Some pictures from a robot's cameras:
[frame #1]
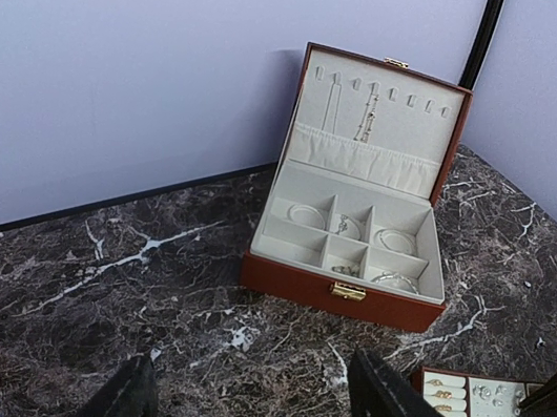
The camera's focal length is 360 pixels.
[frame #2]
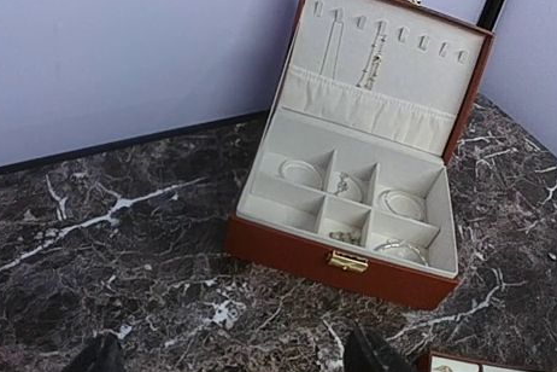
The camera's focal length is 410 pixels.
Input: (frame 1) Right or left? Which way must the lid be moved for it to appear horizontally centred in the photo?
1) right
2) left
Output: 2
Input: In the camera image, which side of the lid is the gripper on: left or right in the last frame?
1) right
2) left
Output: 2
